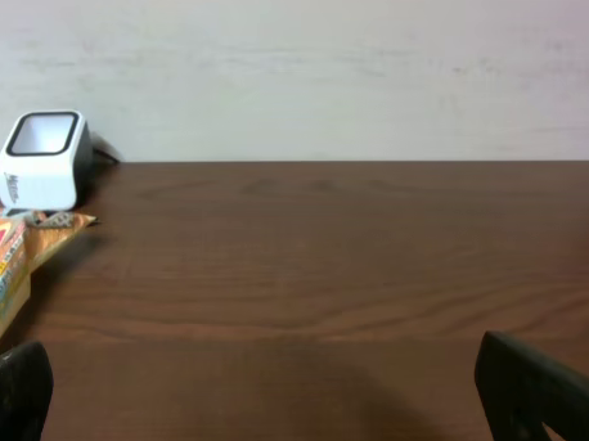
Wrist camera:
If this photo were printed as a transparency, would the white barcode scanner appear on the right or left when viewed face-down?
right
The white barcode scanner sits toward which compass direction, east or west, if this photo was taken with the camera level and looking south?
east
